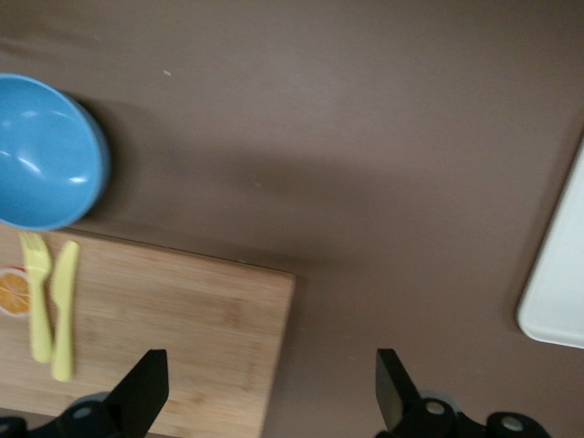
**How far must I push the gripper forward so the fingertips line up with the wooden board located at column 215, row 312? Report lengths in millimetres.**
Roughly 218 millimeters.

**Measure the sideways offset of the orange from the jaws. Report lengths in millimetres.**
291 millimeters left.

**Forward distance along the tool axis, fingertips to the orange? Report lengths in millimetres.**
Roughly 209 millimeters.

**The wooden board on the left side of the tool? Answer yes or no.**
Yes.

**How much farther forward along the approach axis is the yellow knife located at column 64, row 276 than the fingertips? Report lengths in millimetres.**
Roughly 207 millimeters.

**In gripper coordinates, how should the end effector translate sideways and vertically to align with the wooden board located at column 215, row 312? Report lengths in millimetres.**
76 millimeters left; 55 millimeters down.

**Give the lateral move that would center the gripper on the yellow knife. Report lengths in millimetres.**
235 millimeters left.

